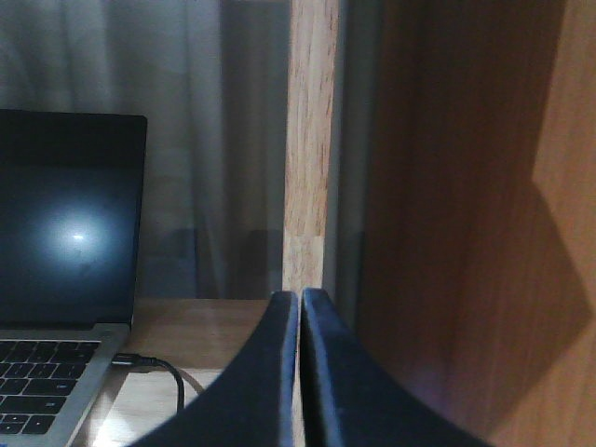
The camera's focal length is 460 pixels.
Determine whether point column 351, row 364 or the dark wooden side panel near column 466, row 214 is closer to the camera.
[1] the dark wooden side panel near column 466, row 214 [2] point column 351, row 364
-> 2
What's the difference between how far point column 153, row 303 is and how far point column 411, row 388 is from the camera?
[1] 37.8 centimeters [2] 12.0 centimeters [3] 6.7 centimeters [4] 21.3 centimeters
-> 2
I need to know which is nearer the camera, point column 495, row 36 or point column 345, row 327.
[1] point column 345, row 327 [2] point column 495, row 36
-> 1
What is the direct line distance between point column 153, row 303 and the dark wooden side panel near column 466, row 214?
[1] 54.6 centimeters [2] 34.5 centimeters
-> 2
